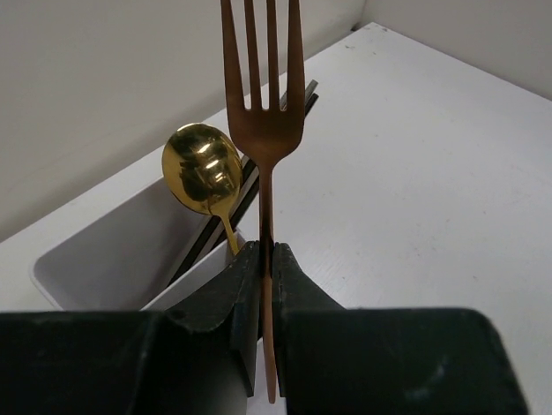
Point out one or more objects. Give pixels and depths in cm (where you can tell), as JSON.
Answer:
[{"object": "gold spoon", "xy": [204, 172], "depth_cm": 17.0}, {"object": "white divided box", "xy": [100, 252], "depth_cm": 19.0}, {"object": "copper-gold fork", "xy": [264, 110]}]

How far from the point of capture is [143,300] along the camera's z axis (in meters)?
0.238

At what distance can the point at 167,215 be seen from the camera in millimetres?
211

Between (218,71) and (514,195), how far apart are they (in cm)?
37.8

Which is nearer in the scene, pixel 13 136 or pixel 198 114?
pixel 13 136

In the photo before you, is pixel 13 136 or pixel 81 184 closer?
pixel 13 136

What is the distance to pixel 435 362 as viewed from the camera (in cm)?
3.1

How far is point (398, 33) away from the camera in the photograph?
1.974 feet

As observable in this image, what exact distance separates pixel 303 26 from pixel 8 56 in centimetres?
38.5

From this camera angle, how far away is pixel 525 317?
30.1 centimetres

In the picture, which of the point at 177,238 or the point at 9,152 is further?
the point at 9,152

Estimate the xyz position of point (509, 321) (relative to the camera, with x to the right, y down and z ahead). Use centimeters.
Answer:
(20.6, 10.1, 29.8)

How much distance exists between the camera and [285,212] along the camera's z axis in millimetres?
355

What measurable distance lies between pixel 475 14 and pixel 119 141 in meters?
0.543

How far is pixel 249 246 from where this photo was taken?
0.136m

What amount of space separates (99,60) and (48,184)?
0.128 metres

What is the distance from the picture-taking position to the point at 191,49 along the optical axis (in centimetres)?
37.5

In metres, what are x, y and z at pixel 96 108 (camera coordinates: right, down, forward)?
(-0.169, -0.093, 0.326)
